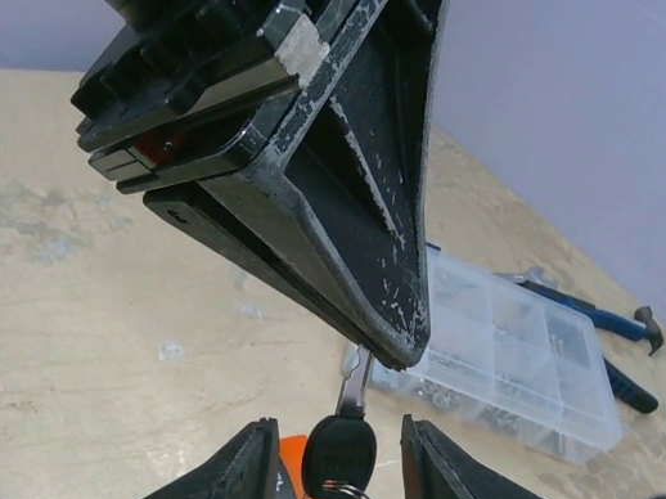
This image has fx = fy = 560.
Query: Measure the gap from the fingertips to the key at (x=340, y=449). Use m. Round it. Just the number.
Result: 0.01
